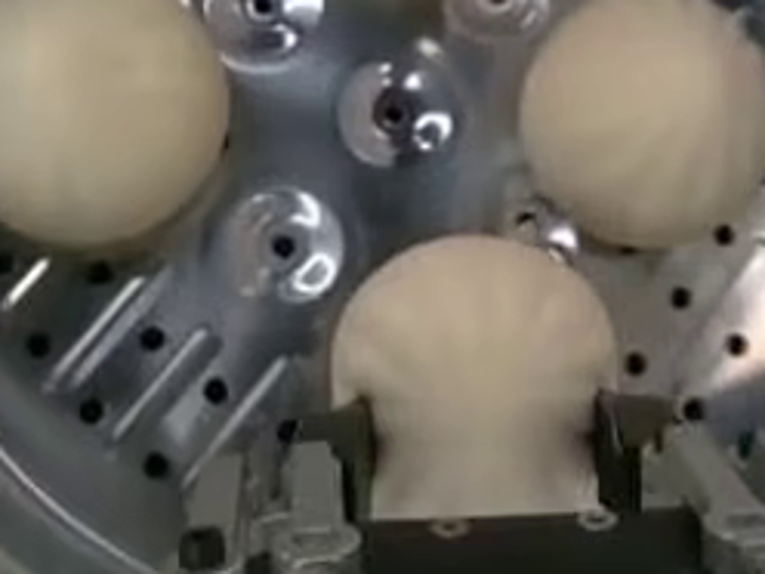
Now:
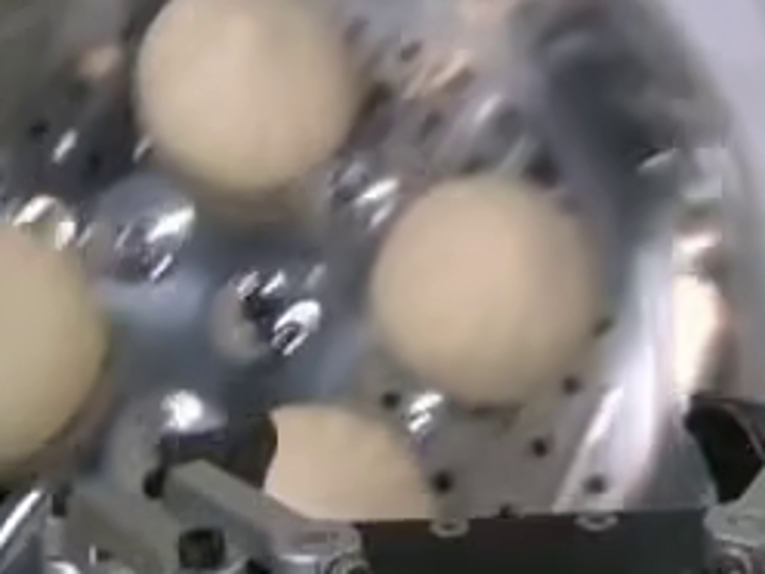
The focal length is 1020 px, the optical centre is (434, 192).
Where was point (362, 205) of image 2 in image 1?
[519, 2]
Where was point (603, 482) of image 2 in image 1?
[742, 343]
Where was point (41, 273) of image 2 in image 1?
[158, 44]
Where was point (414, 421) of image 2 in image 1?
[551, 249]
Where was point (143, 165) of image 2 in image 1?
out of view
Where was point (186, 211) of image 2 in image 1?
out of view
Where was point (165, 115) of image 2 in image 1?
out of view
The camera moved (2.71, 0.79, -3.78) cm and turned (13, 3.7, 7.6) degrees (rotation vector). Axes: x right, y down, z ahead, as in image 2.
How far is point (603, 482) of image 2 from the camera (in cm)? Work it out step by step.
Same point in image 1: (742, 343)
Lens distortion: small
Corrected for the turn = (742, 343) rotated by (-13, -3.7, -7.6) degrees = (720, 546)
Parallax in x = 720 - 603 = 117 px
Pixels from centre = 720 - 434 = 286 px
Depth = (focal length × move right - pixels from centre × move ahead) / parallax = (1020 × 2.71 - 286 × (-3.78)) / 117 = (2764.2 - (-1081.08)) / 117 = 3845.28 / 117 = 32.9 cm
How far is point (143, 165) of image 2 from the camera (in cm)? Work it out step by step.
Same point in image 1: out of view, so can't triangulate
Depth by eye ≈ 35.6 cm
